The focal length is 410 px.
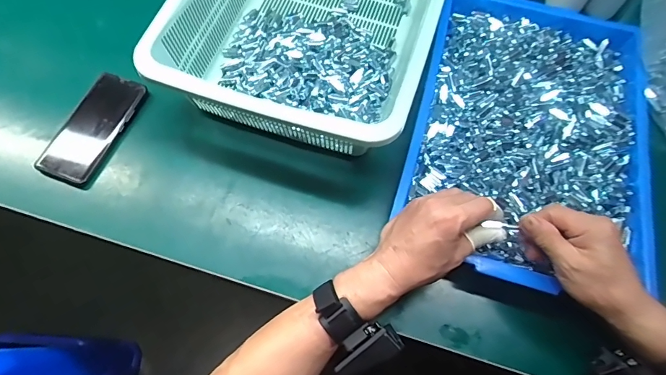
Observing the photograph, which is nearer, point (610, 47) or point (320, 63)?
point (320, 63)

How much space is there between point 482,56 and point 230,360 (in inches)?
19.13

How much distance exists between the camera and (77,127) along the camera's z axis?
56.6 cm

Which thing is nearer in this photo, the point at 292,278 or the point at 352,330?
the point at 352,330

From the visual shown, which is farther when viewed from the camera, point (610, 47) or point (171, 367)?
point (171, 367)

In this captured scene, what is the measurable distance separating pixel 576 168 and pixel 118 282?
1.067 m

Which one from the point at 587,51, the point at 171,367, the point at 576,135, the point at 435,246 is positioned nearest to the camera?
the point at 435,246

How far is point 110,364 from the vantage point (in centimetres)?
108.2

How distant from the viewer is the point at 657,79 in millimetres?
619

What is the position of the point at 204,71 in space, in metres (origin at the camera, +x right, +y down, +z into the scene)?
(-0.184, -0.166, 0.581)

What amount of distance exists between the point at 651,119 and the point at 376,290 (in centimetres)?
49.7

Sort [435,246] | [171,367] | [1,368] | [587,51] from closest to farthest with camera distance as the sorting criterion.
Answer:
[435,246] < [587,51] < [1,368] < [171,367]

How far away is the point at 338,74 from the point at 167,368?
3.116 ft

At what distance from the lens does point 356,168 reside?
54.1 cm

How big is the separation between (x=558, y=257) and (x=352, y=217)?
22.7 centimetres

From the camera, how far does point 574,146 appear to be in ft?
1.790

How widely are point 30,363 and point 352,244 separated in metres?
0.670

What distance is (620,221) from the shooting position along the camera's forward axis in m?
0.495

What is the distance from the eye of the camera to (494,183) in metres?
0.510

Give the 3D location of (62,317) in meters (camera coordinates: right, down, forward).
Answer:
(-0.922, 0.442, 1.381)

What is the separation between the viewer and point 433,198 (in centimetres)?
41.9

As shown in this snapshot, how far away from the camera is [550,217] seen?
1.370ft

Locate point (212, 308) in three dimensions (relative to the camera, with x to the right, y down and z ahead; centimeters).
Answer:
(-32.2, 32.2, 108.8)
